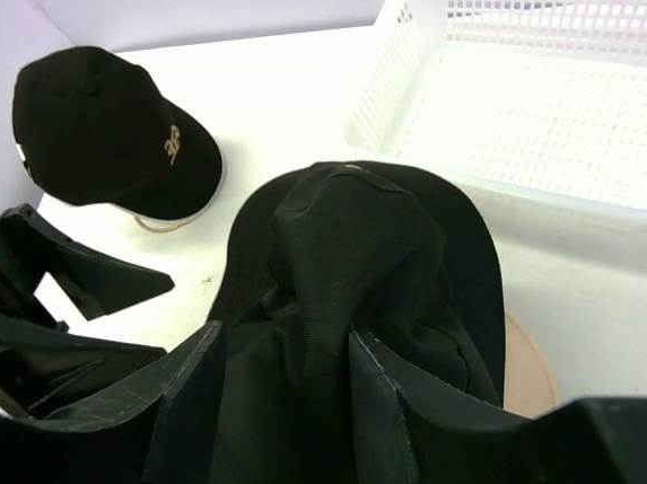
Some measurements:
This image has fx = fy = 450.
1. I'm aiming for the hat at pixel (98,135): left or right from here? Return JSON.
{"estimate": "left"}
